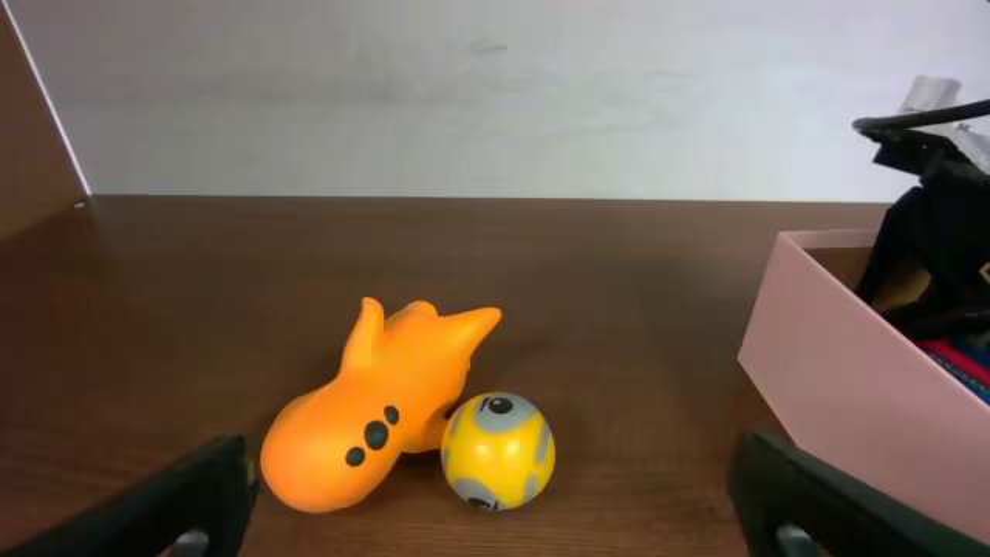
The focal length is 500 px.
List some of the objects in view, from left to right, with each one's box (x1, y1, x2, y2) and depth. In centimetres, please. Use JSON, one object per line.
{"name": "orange toy", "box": [261, 299, 501, 512], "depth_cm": 27.6}
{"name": "yellow ball", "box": [441, 393, 555, 511], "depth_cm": 23.4}
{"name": "pink box", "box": [739, 231, 990, 543], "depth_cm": 24.8}

